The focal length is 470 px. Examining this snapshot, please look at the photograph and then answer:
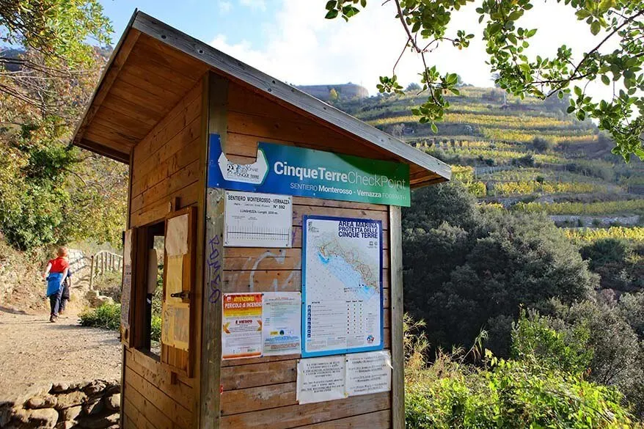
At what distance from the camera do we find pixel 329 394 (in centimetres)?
362

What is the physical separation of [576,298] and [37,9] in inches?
1066

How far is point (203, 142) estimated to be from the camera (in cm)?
331

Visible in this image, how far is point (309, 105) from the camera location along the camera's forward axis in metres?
3.59

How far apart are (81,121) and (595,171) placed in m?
58.7

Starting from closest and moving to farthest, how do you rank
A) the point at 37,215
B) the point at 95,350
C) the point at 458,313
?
1. the point at 95,350
2. the point at 37,215
3. the point at 458,313

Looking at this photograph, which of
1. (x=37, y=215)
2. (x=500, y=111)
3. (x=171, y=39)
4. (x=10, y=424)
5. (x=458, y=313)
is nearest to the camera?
(x=171, y=39)

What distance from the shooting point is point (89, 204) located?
52.1 feet

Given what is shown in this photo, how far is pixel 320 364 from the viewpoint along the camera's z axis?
360 centimetres

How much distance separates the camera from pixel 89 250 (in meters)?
20.1

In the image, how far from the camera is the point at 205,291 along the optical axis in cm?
316

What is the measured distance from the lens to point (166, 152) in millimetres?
4160

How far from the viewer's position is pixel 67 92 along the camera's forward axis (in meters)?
11.1

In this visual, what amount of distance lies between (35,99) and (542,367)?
424 inches

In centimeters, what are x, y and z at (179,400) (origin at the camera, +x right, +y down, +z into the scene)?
(-105, 136, 348)

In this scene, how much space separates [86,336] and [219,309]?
26.2 ft

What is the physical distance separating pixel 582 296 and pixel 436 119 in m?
26.1

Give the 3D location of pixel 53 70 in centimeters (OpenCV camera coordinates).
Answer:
(-459, -247, 810)

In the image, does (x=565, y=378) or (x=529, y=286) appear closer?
(x=565, y=378)

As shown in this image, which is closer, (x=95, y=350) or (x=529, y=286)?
(x=95, y=350)

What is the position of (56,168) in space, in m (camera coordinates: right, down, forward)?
(-8.58, -1.50, 15.31)

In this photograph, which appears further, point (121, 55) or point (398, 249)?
point (398, 249)

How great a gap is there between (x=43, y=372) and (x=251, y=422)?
4.99 m
